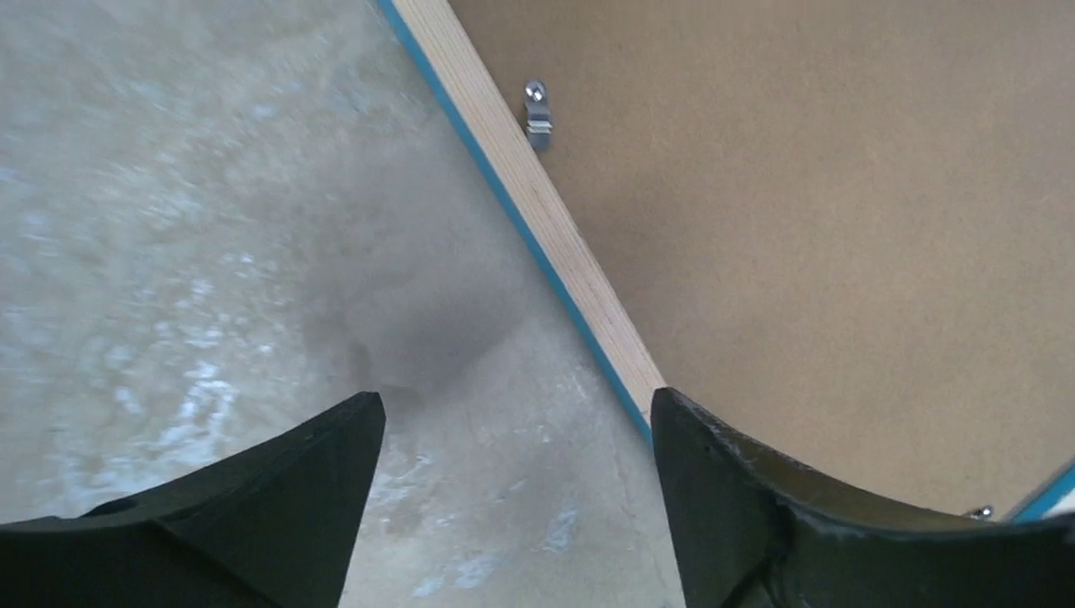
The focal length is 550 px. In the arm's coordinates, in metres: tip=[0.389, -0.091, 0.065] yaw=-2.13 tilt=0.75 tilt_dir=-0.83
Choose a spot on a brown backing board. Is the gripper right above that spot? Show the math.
Brown backing board: pixel (808, 158)
Where the gripper would land: (489, 362)
Gap right in the image ~ 0.125 m
Gap up in the image ~ 0.076 m
Image right, in the arm's axes = (cos(yaw), sin(yaw)) = (cos(-2.13), sin(-2.13)) = (-0.531, -0.848)
Image up, in the arm's axes = (-sin(yaw), cos(yaw)) = (0.848, -0.531)
Move = gap right * image right + gap up * image up = 0.125 * (-0.531, -0.848) + 0.076 * (0.848, -0.531) = (-0.002, -0.146) m
New position = tip + move = (0.389, -0.091) + (-0.002, -0.146) = (0.387, -0.237) m
Length of the move = sqrt((-0.002)**2 + (-0.146)**2) = 0.146 m
Lined up (within 0.02 m)? 0.146 >= 0.02, so no
